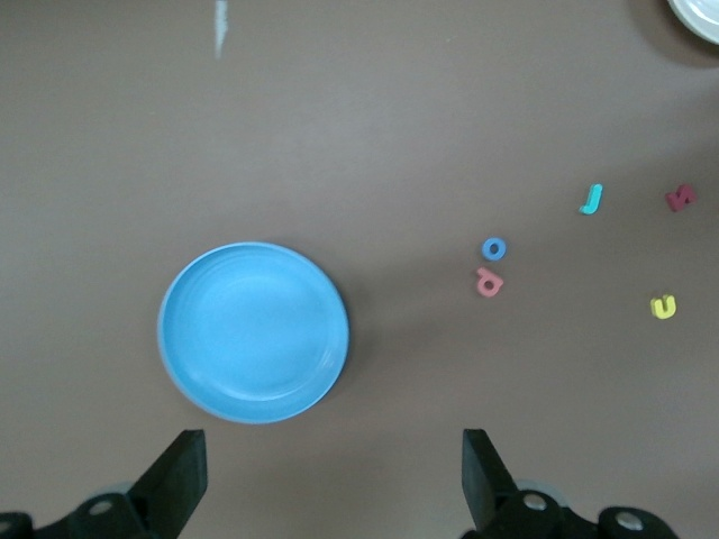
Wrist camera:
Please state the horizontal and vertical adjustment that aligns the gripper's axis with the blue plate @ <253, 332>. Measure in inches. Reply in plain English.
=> The sideways and vertical offset from the gripper's axis to the blue plate @ <253, 332> is 4.3 inches to the left and 1.1 inches down.
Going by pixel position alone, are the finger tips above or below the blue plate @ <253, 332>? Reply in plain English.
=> In the photo, the finger tips are below the blue plate @ <253, 332>.
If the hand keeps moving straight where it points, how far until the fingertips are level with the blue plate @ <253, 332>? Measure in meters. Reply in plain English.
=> Moving straight along its axis, the tool tip reaches the level of the blue plate @ <253, 332> after 0.309 meters.
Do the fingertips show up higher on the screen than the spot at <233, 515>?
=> Yes.
